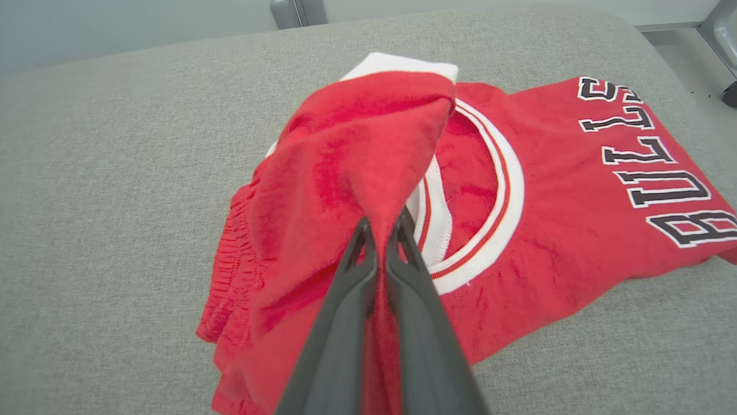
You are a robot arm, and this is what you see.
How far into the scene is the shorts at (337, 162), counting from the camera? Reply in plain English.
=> From the lens, the shorts at (337, 162) is about 10.3 cm away.
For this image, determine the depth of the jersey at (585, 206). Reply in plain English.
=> The jersey at (585, 206) appears at a camera distance of 18.2 cm.
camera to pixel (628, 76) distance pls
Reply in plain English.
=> The camera sees pixel (628, 76) at a depth of 26.6 cm.
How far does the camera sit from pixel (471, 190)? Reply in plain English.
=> Along the camera's viewing axis, pixel (471, 190) is 19.3 cm out.
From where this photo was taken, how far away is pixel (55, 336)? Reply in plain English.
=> Relative to the camera, pixel (55, 336) sits at a depth of 20.1 cm.
